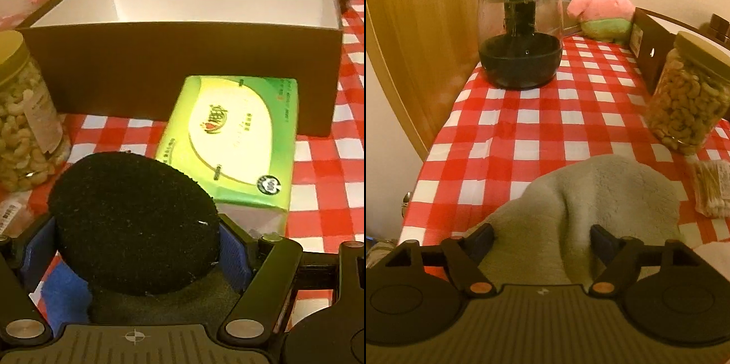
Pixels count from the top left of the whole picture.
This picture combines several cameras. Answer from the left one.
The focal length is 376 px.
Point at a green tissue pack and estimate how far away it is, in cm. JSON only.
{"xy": [231, 140], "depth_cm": 24.7}
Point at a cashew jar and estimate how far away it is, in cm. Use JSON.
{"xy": [8, 110], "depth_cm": 32.5}
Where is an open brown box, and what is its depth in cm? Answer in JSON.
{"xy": [185, 45], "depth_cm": 32.9}
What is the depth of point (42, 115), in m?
0.353
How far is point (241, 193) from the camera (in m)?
0.215
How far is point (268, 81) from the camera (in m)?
0.289
